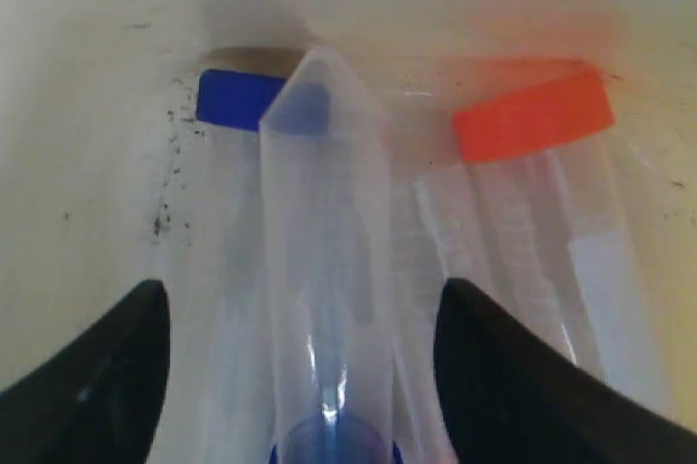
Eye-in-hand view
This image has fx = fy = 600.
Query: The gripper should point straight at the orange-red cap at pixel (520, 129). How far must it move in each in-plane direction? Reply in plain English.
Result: Shift it 5.4 centimeters right and 2.7 centimeters up.
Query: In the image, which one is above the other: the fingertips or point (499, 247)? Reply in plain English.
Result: In the image, point (499, 247) is above the fingertips.
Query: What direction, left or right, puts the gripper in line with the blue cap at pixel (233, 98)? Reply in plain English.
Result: Left, I think.
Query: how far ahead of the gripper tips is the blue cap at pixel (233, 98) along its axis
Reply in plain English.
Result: About 5.0 centimeters.
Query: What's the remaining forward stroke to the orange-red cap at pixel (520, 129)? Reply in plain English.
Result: 4.2 centimeters along the approach axis.
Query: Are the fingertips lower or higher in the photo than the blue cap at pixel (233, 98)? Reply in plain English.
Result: In the photo, the fingertips appear lower than the blue cap at pixel (233, 98).
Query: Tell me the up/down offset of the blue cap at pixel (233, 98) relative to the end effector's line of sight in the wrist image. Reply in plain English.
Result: Estimate: 3.3 centimeters up.
